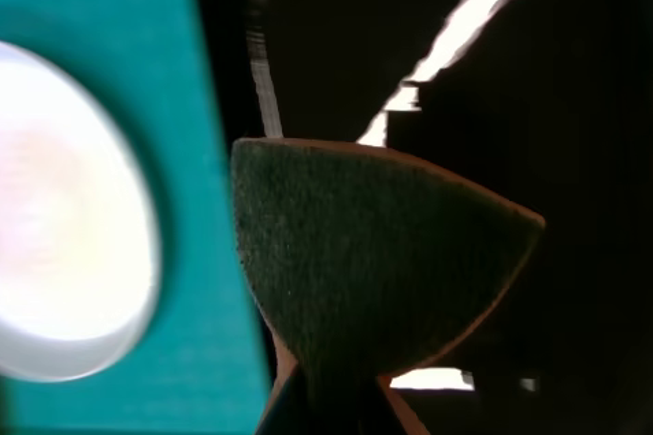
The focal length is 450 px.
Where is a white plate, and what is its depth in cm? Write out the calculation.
Position in the image: (28, 226)
Edge pixels: (28, 52), (28, 378)
Size in the image = 378 − 52 = 326 px
Real size ≈ 19.0 cm
Distance = focal length × real size ÷ size in the image = 450 × 19.0 ÷ 326 = 26.2 cm
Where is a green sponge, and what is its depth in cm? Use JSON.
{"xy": [383, 246], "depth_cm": 7.7}
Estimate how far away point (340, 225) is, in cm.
7.9
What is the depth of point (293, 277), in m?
0.079
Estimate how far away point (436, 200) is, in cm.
7.8
